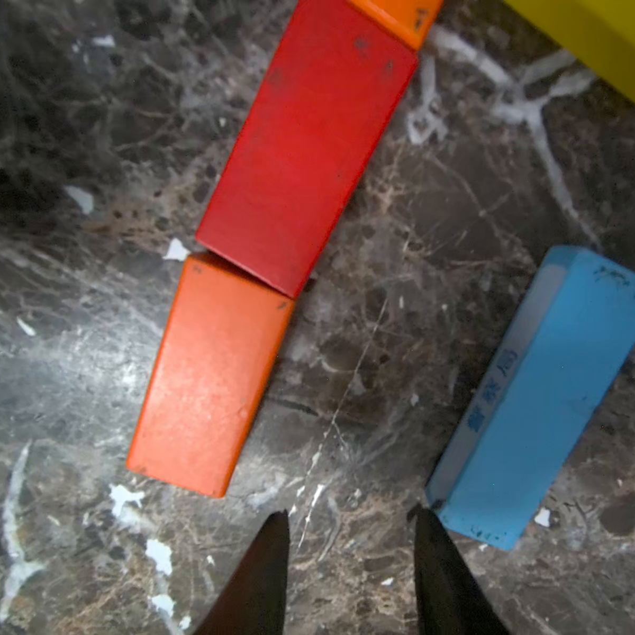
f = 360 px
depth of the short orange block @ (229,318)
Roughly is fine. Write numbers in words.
Nine centimetres
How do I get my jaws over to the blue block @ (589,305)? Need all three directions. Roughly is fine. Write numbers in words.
Right seven centimetres, then up five centimetres, then forward three centimetres
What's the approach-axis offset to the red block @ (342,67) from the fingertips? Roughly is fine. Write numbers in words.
Three centimetres
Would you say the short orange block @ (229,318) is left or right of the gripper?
Left
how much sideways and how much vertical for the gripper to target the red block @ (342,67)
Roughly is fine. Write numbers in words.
Left zero centimetres, then up ten centimetres
